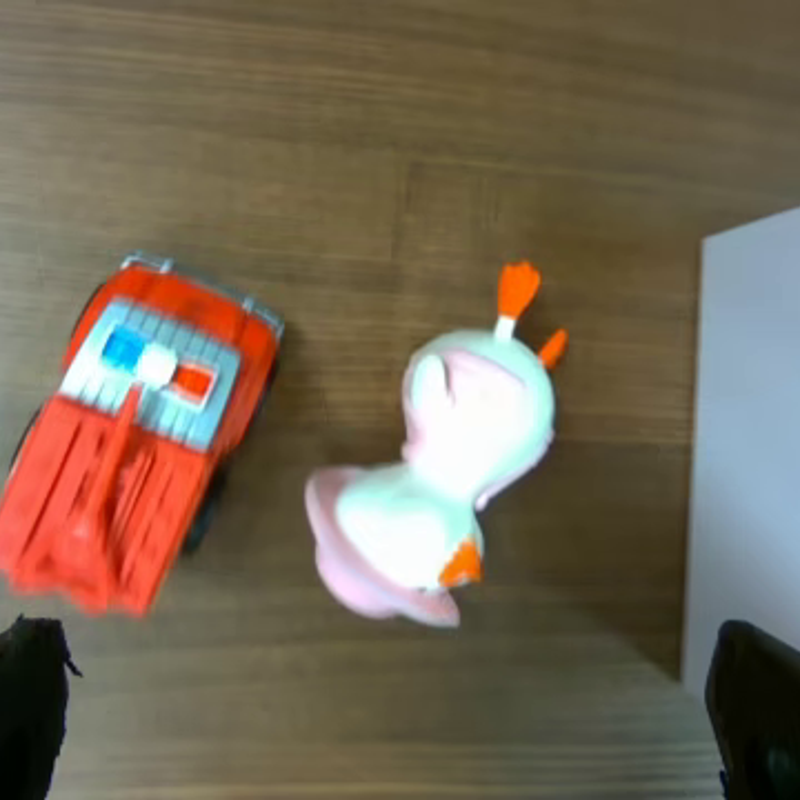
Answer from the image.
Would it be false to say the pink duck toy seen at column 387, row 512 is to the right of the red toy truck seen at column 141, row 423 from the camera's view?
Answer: no
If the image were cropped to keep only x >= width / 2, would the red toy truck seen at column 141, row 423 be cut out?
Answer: yes
